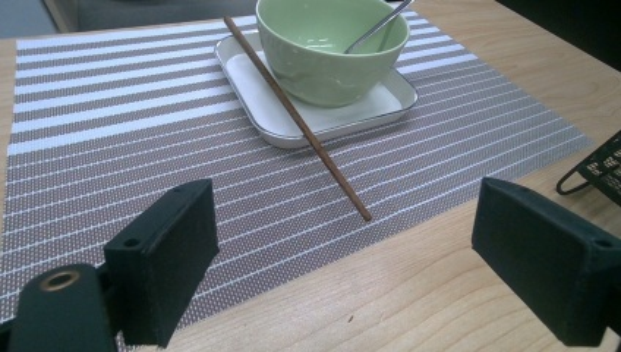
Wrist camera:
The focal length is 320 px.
The camera sees the white tray at <252, 88> at a depth of 28 cm.
In the depth comparison of the green bowl at <330, 44> and the single chopstick at <296, 116>, the closer one is the single chopstick.
Of the spot at <32, 159> and the spot at <169, 294>, the one nearer the lens is the spot at <169, 294>.
The distance from the camera to the spot at <161, 236> is 6 cm.
The spot at <341, 28> lies at roughly 30 cm from the camera.
The z-distance from the camera to the spot at <101, 33> is 31 cm.
